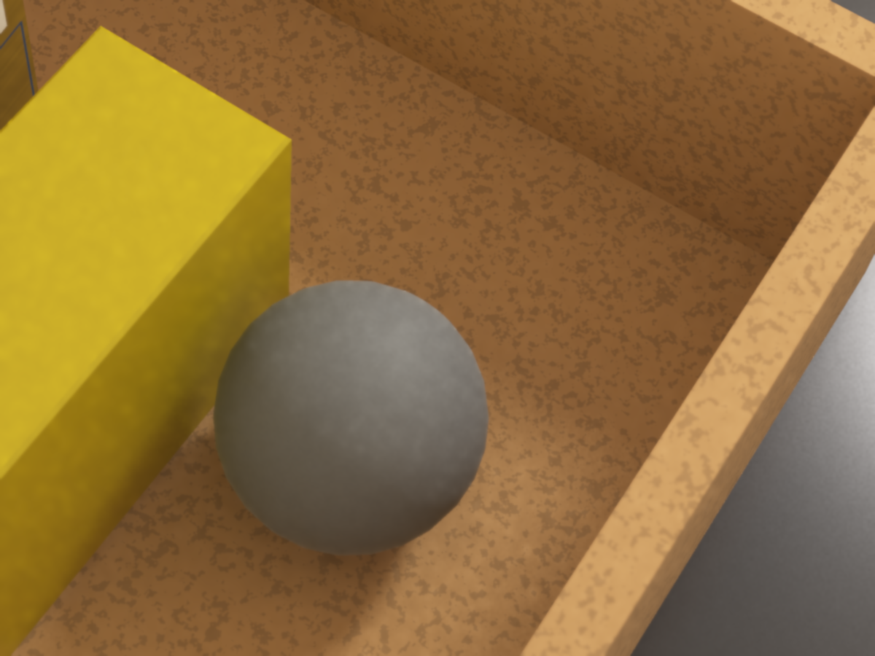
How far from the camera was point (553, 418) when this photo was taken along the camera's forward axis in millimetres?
425

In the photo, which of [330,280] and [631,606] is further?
[330,280]

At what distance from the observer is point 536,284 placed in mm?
440

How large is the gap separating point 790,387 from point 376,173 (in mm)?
103

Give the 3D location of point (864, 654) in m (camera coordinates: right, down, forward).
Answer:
(0.086, 0.066, 0.409)

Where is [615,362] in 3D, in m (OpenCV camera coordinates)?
(0.038, 0.007, 0.433)

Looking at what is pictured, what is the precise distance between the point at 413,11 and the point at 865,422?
0.437 feet

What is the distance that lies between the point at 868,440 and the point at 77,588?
0.17 m

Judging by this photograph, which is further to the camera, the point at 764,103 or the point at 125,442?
the point at 764,103

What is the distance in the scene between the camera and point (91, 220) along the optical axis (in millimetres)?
362

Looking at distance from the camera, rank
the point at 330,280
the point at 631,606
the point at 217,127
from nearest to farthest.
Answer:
1. the point at 631,606
2. the point at 217,127
3. the point at 330,280

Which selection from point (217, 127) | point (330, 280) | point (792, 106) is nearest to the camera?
point (217, 127)

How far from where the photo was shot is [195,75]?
46.0 centimetres

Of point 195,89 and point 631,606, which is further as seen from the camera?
point 195,89

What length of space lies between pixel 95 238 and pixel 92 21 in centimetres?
12.0

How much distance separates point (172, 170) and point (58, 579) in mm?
84

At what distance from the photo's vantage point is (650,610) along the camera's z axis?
381 mm

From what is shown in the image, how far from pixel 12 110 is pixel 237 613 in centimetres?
11.4

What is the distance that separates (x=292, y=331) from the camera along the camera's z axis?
14.75 inches

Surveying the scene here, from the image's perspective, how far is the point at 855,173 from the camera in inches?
14.69

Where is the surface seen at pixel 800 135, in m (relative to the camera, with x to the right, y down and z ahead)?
(0.073, -0.039, 0.410)

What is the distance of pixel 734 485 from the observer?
42.3cm

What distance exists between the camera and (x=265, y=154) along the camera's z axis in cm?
37.1
